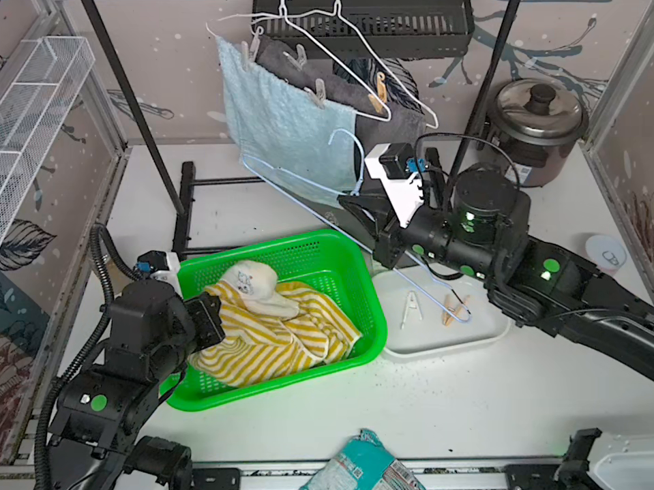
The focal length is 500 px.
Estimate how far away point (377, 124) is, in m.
0.772
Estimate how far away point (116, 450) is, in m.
0.479
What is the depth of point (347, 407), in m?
0.840
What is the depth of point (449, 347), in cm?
82.8
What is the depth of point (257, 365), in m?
0.846
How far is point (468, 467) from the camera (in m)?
0.785
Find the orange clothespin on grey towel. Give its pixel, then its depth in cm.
(380, 83), 74.4 cm
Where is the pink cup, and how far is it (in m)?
(609, 253), 0.957 m
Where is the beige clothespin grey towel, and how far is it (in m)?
(299, 63), 0.818 m
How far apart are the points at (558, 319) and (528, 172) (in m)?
0.633
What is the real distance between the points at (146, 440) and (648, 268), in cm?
102.1
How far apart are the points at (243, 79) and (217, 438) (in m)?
0.606
